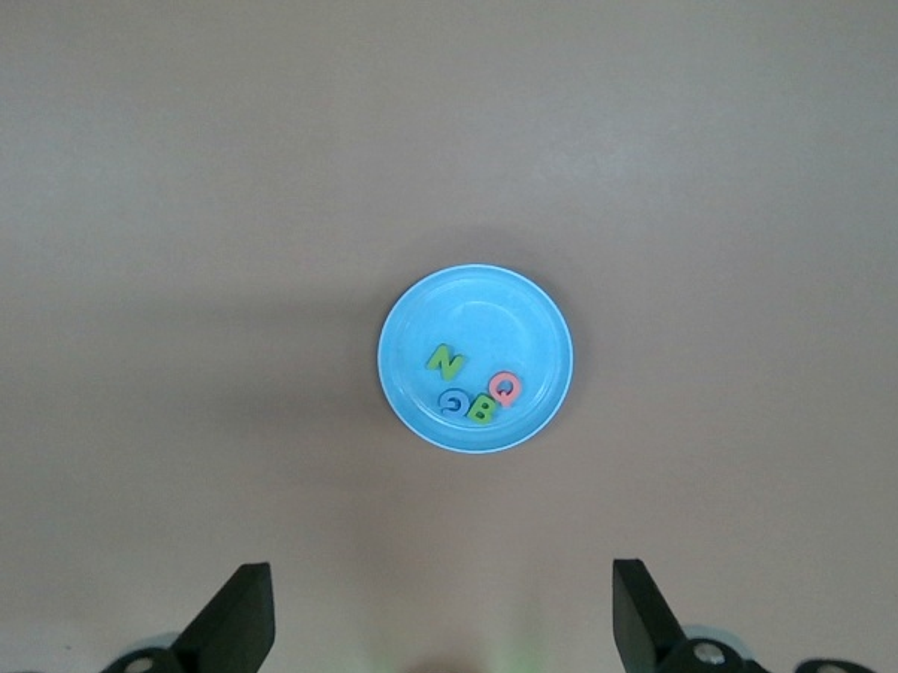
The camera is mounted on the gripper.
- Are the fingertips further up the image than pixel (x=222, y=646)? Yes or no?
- yes
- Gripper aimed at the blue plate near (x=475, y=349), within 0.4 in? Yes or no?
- no
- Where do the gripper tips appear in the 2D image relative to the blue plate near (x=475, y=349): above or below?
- below
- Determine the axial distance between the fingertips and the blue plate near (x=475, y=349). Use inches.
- 17.6 in
